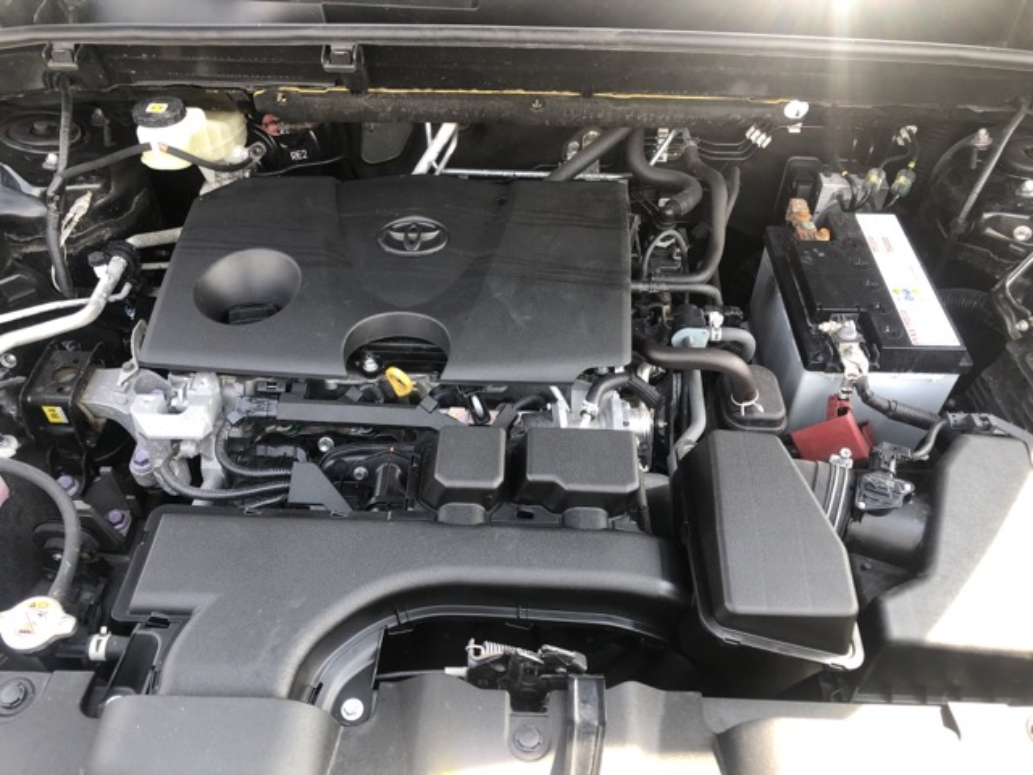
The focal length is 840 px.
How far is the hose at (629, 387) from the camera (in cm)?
91.9
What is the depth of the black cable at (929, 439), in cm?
86.0
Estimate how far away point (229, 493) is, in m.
0.876
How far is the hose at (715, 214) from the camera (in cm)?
105.9
